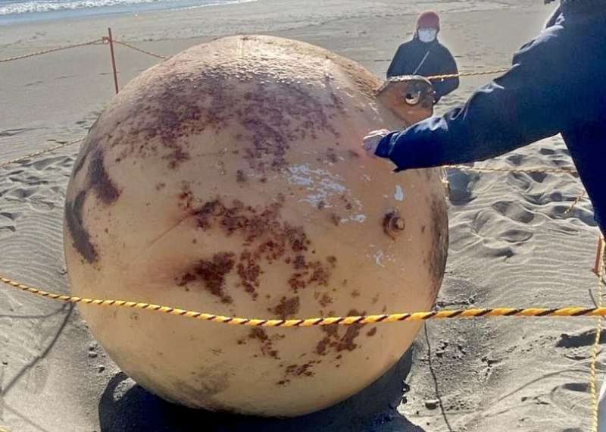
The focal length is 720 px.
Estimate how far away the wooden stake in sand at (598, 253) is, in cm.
406.6
